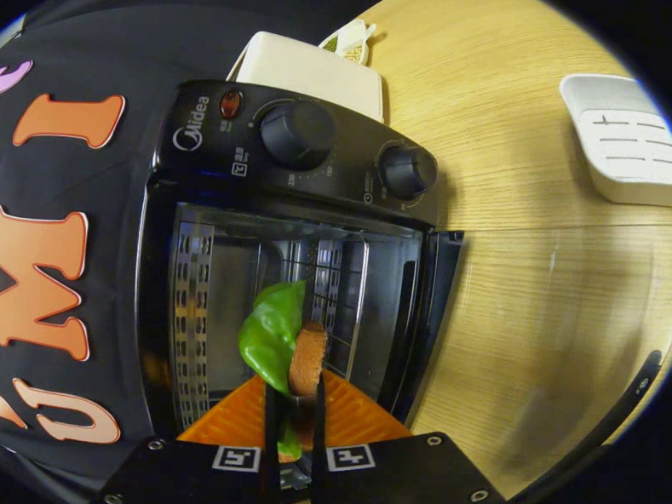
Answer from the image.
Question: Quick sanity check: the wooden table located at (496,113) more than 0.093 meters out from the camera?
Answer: yes

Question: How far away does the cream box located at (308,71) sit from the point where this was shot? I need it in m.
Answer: ~0.181 meters

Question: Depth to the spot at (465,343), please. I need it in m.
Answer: ~0.176 meters

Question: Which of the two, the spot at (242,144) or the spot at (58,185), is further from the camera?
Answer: the spot at (58,185)

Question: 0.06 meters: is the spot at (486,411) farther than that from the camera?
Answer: yes

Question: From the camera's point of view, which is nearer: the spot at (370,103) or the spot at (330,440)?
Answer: the spot at (330,440)

